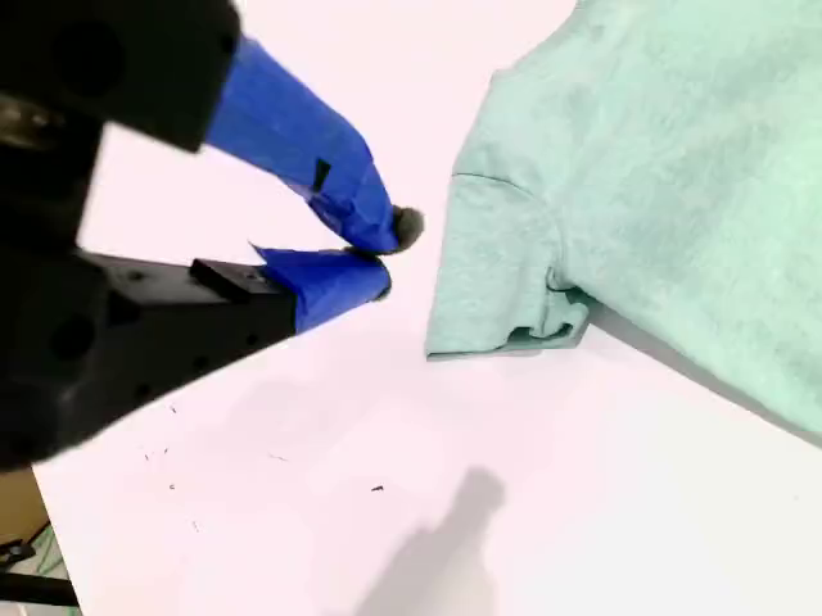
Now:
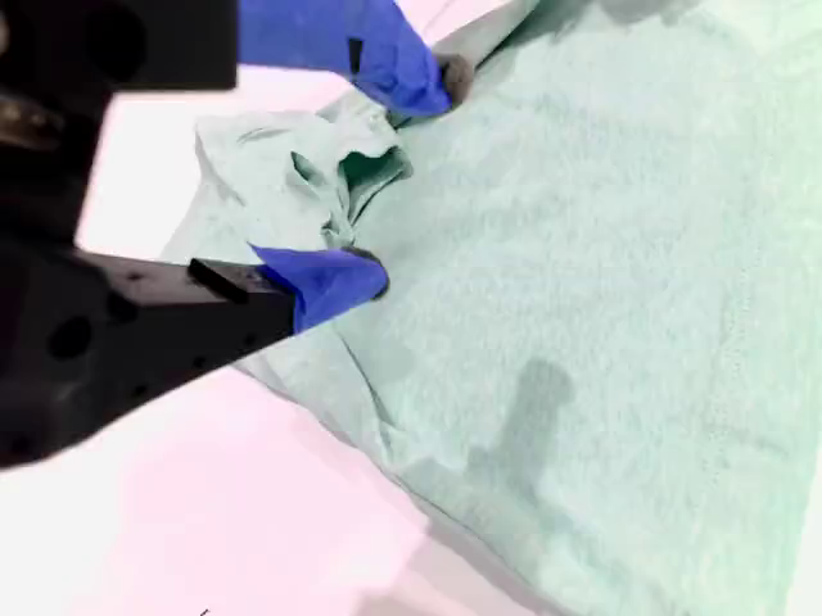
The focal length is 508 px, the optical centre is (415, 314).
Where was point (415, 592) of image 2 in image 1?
[636, 516]
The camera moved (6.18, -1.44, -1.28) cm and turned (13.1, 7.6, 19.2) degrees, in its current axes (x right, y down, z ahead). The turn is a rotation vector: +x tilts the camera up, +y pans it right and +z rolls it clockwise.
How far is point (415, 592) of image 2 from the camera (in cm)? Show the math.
Same point in image 1: (636, 516)
Lens distortion: small
With the camera's turn undone = (636, 516) rotated by (-13.1, -7.6, -19.2) degrees = (654, 565)
Shift in x = 654 - 415 = 239 px
Pixels from centre = 654 - 415 = 239 px
Depth = (focal length * move right - pixels from centre * move ahead) / shift = (508 * 6.18 - 239 * (-1.28)) / 239 = (3139.44 - (-305.92)) / 239 = 3445.36 / 239 = 14.4 cm
